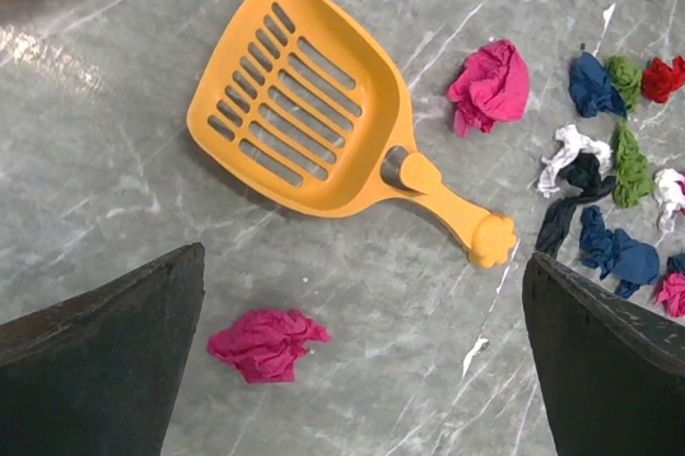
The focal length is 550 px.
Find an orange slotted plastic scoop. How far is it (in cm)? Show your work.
Pixel: (301, 106)
Endpoints: (312, 214), (407, 88)
Apparent size = √((407 - 312)² + (214 - 88)²) = 158 px
Real size ≈ 9.0 cm
Depth = focal length × real size / apparent size = 550 × 9.0 / 158 = 31.3 cm
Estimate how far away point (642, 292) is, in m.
0.510
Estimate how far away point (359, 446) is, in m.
0.351
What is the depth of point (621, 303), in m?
0.104
